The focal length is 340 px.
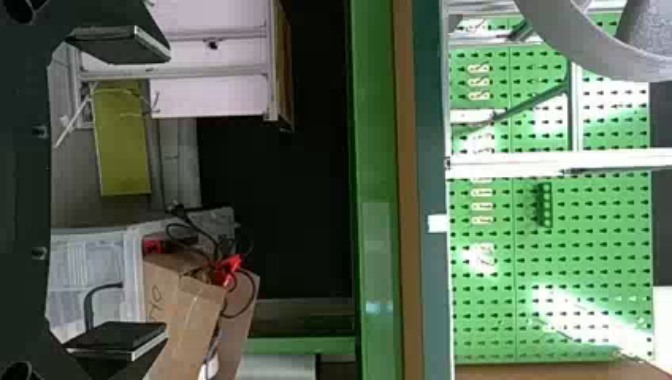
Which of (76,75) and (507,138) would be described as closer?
(76,75)

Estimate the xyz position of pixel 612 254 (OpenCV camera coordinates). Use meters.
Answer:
(1.003, 0.223, 1.235)

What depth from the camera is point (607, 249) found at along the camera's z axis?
123.5 cm

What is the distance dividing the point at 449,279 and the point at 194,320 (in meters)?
0.55

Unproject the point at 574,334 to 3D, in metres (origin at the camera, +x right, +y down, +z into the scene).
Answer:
(0.868, 0.521, 1.240)

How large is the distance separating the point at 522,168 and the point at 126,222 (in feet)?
3.53

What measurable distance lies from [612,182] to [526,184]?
312 mm

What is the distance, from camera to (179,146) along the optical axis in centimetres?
116.7

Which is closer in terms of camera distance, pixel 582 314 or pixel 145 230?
pixel 145 230

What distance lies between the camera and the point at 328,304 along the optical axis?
1.30 m

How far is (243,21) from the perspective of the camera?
0.89 metres

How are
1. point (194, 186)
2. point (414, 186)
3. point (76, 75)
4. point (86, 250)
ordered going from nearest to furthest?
point (414, 186) → point (86, 250) → point (76, 75) → point (194, 186)

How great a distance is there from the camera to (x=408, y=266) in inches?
18.90

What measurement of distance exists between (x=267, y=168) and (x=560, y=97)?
1.10 m

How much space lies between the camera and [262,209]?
1284 millimetres

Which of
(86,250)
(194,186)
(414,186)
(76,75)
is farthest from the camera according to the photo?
(194,186)

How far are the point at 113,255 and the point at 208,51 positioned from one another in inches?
21.93

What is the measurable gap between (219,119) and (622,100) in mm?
1477

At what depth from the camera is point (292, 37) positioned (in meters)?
1.27

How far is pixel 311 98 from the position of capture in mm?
1276

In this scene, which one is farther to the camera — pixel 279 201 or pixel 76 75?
pixel 279 201

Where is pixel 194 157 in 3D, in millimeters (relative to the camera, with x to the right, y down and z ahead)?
(-517, -128, 1229)

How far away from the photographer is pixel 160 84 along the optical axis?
90.0 cm
